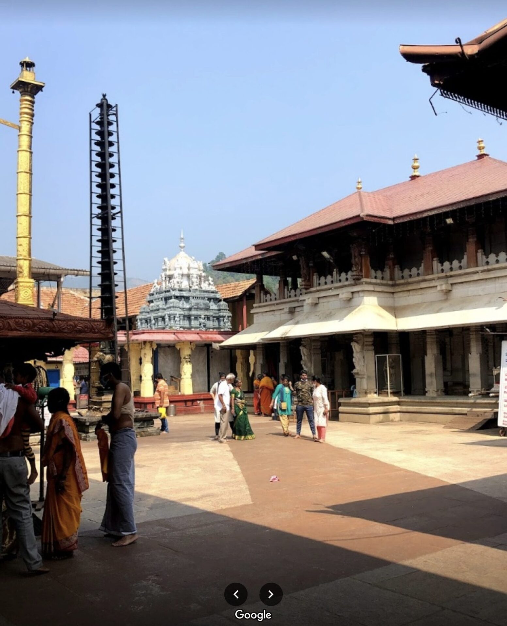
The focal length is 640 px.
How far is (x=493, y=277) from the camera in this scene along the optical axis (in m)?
17.5

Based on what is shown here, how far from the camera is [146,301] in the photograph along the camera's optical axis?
30.8 metres

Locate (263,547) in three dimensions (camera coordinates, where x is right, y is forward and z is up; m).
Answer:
(0.09, 5.75, -2.12)

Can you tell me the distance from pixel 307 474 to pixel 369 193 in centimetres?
1492

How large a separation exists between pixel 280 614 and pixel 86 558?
215 cm

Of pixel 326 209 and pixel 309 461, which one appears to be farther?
pixel 326 209

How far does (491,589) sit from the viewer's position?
4.51 meters

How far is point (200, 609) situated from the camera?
428 cm

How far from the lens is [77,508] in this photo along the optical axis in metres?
5.73

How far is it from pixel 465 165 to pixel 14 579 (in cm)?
2053

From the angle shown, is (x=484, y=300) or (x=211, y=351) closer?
(x=484, y=300)

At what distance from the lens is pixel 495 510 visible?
703 cm

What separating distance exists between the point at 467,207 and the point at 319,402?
25.0 ft

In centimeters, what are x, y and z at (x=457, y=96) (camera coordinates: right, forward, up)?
(178, 557, 190)

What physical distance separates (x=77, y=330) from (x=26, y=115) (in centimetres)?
1053

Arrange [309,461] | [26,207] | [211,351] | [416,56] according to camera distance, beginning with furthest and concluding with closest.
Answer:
[211,351]
[26,207]
[309,461]
[416,56]

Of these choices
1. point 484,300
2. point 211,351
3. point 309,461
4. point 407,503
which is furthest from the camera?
point 211,351

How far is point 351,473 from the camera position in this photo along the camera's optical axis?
32.1ft

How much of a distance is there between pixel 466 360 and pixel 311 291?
5619mm

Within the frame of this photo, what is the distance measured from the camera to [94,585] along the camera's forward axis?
15.7 feet

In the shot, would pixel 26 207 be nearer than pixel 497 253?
Yes

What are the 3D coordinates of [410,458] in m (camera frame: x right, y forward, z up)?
(2.79, 11.29, -2.58)

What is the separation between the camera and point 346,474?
31.9ft
